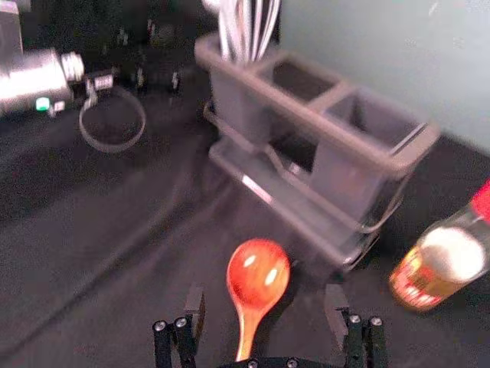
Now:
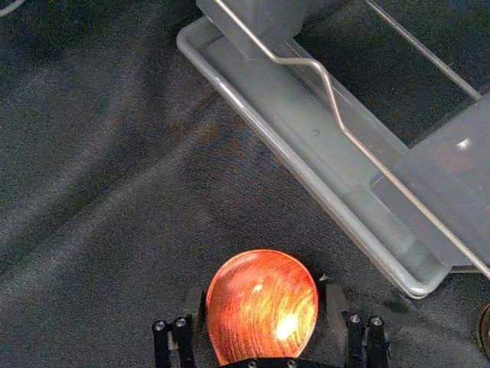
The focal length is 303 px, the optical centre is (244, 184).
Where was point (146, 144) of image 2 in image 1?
[193, 203]
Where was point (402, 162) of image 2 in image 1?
[313, 183]
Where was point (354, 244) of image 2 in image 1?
[314, 245]
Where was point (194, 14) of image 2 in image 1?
[217, 139]
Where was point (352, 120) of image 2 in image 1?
[305, 181]
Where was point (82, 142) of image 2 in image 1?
[158, 205]
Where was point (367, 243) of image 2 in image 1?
[318, 240]
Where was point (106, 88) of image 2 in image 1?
[171, 178]
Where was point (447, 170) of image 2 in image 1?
[325, 180]
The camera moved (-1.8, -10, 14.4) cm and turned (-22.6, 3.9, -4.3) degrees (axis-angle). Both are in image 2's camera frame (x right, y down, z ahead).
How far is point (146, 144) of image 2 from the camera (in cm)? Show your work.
Same point in image 1: (193, 203)
Lens distortion: small
Corrected for the turn = (193, 203) rotated by (22.6, -3.9, 4.3) degrees = (171, 74)
Disparity in y = 74 - 144 = -70 px
Pixels from centre = 74 - 184 = -110 px
Depth = (focal length * move down - pixels from centre * move ahead) / disparity = (303 * (-10) - (-110) * 14.4) / (-70) = (-3030 - (-1584)) / (-70) = -1446 / (-70) = 20.7 cm
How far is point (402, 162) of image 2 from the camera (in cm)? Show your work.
Same point in image 1: (313, 183)
Lens distortion: small
Corrected for the turn = (313, 183) rotated by (22.6, -3.9, 4.3) degrees = (301, 63)
Disparity in x = 301 - 402 = -101 px
Pixels from centre = 301 - 244 = 57 px
Depth = (focal length * move right - pixels from centre * move ahead) / disparity = (303 * (-1.8) - 57 * 14.4) / (-101) = (-545.4 - 820.8) / (-101) = -1366.2 / (-101) = 13.5 cm
